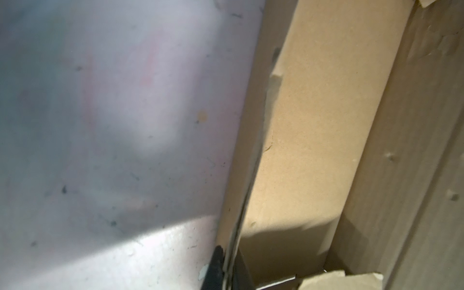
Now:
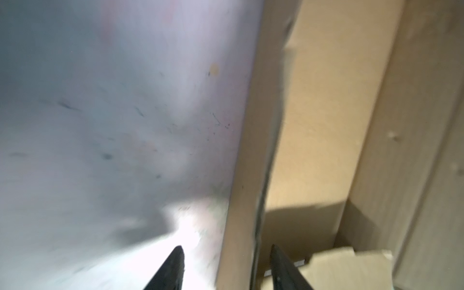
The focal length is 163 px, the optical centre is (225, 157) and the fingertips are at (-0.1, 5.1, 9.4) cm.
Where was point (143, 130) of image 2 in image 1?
[140, 191]
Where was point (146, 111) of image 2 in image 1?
[141, 173]
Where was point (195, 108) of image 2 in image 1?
[188, 157]
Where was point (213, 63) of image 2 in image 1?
[200, 110]
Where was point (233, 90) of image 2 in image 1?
[225, 130]
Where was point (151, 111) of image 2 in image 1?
[145, 173]
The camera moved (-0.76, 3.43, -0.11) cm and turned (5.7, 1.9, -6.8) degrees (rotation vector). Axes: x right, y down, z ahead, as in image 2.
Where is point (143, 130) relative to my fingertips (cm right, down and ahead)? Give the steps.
Match in image 1: (140, 191)
Lens distortion: small
With the camera's turn undone = (140, 191) rotated by (-5.7, -1.9, 6.8) degrees = (126, 198)
Parallax in y = 198 - 130 = 68 px
Pixels from centre = 198 - 157 = 41 px
Depth = (focal length * move down - pixels from centre * move ahead) / parallax = (163 * 3.43 - 41 * (-0.11)) / 68 = (559.09 - (-4.51)) / 68 = 563.6 / 68 = 8.3 cm
Right of the camera = (x - centre x) * depth / focal length = (143 - 225) * 8.3 / 163 = -4.2 cm
Down from the camera = (y - centre y) * depth / focal length = (130 - 157) * 8.3 / 163 = -1.4 cm
From the fingertips = (right, down, depth) - fingertips = (-4.2, -1.4, 8.3) - (-0.1, 5.1, 9.4) = (-4.1, -6.5, -1.1) cm
If I closed now, would that point be between the fingertips? no
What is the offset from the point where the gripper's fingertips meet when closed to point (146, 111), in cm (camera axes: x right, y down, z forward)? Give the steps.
Match in image 1: (141, 173)
Lens distortion: small
With the camera's turn undone = (141, 173) rotated by (-5.7, -1.9, 6.8) degrees = (131, 179)
Parallax in y = 179 - 111 = 68 px
Pixels from centre = 179 - 157 = 22 px
Depth = (focal length * move down - pixels from centre * move ahead) / parallax = (163 * 3.43 - 22 * (-0.11)) / 68 = (559.09 - (-2.42)) / 68 = 561.51 / 68 = 8.3 cm
Right of the camera = (x - centre x) * depth / focal length = (146 - 225) * 8.3 / 163 = -4.0 cm
Down from the camera = (y - centre y) * depth / focal length = (111 - 157) * 8.3 / 163 = -2.3 cm
From the fingertips = (right, down, depth) - fingertips = (-4.0, -2.3, 8.3) - (-0.1, 5.1, 9.4) = (-3.9, -7.4, -1.1) cm
If I closed now, would that point be between the fingertips? no
